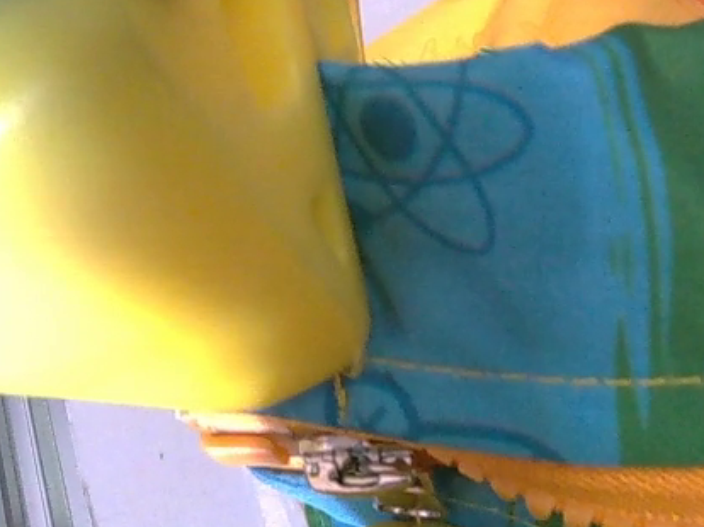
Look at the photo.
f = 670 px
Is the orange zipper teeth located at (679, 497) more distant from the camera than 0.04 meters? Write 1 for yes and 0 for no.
1
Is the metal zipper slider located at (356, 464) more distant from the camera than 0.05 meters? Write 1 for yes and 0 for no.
1
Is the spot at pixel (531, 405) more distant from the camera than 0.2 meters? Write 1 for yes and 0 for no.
0
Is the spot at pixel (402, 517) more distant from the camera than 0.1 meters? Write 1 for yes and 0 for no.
0
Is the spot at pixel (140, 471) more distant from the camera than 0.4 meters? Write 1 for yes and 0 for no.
0
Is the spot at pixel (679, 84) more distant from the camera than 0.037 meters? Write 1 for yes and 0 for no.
1
